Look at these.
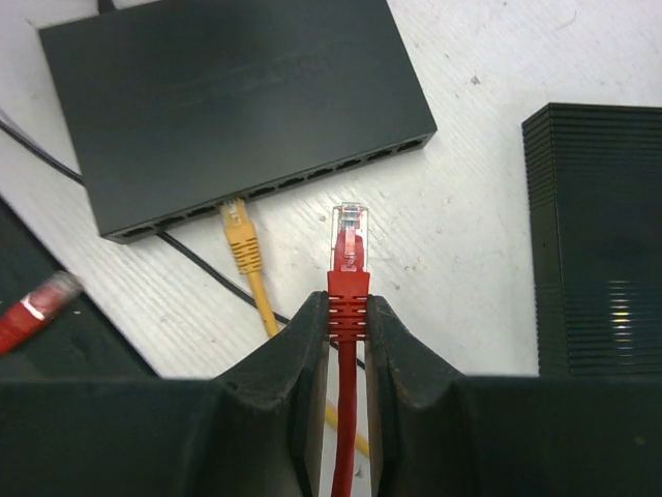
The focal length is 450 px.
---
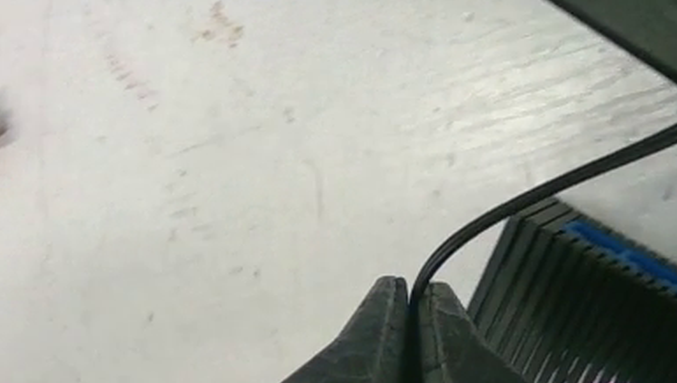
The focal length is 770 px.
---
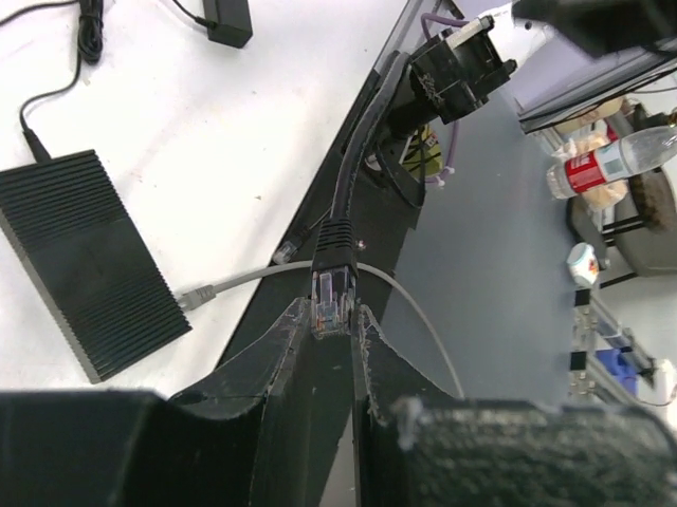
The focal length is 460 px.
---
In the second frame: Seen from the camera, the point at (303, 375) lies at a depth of 3.7 inches.
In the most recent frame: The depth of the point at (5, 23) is 12.5 inches.
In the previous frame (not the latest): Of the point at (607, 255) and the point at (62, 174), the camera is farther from the point at (62, 174).
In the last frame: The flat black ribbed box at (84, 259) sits 11.4 inches from the camera.
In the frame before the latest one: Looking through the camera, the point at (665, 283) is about 6.2 inches away.
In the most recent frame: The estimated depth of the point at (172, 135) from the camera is 14.8 inches.
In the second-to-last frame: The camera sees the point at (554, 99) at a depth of 7.5 inches.
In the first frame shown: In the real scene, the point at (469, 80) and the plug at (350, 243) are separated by 6.0 inches, point to point.
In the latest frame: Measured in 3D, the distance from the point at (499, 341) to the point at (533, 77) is 17.9 inches.
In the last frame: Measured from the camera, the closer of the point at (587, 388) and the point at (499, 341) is the point at (499, 341).
